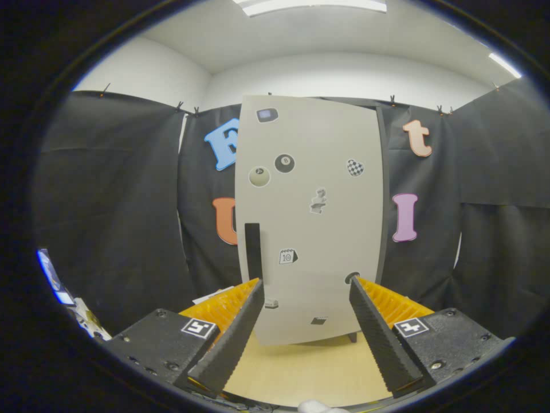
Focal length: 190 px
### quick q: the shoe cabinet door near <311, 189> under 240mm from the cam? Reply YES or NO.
NO

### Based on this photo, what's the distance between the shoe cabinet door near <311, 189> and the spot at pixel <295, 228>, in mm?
~97mm

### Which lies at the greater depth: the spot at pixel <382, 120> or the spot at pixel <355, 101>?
the spot at pixel <355, 101>

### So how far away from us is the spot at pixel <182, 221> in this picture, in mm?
~1118mm

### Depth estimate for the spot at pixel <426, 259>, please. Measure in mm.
~840mm

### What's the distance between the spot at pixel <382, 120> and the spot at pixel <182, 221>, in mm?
~1204mm

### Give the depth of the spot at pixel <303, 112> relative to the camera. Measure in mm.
~372mm

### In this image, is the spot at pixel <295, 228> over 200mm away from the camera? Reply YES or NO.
YES

